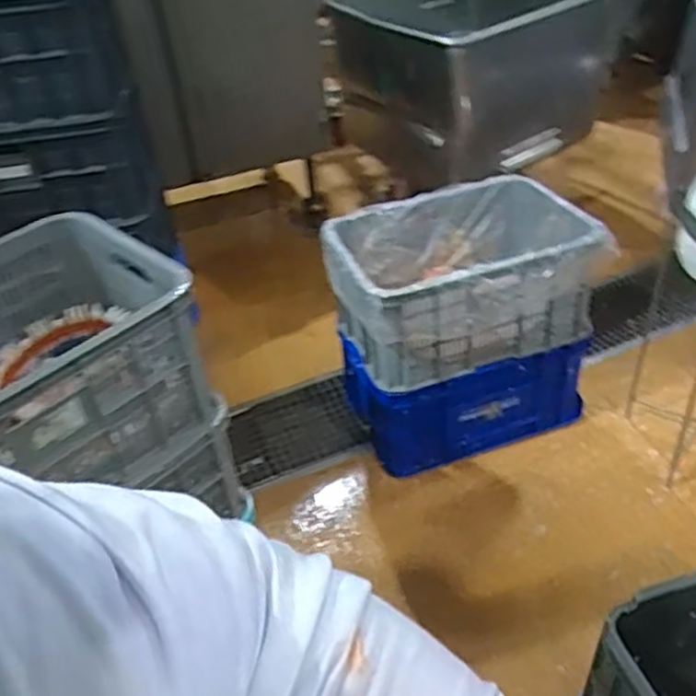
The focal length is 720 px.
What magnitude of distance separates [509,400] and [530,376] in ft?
0.246

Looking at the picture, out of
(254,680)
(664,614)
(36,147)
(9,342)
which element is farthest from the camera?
(36,147)

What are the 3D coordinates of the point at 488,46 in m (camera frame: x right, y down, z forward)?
(0.419, -0.899, 2.151)

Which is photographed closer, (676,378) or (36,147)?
(36,147)

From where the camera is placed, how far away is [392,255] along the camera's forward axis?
1735 millimetres

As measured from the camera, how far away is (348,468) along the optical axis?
5.677ft

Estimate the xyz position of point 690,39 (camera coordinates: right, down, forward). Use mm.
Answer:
(1009, -911, 2127)

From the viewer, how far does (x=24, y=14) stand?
1361mm

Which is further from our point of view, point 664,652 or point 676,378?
point 676,378

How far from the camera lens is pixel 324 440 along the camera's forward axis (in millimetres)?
1822

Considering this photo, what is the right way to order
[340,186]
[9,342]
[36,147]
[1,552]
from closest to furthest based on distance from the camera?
[1,552] < [9,342] < [36,147] < [340,186]

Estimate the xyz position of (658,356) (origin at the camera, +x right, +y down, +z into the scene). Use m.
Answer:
(0.828, 0.023, 1.921)

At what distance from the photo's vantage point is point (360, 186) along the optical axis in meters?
2.880

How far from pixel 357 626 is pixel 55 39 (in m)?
1.464

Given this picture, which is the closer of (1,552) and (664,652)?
(1,552)

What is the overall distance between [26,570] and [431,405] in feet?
4.619

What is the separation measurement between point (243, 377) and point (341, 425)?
1.301ft

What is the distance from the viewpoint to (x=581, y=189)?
2753mm

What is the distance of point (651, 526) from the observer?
1537 mm

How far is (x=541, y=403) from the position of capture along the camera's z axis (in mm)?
1692

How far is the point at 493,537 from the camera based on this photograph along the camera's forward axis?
1.522 meters

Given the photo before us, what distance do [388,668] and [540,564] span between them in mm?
1324

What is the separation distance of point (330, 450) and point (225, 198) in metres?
1.311
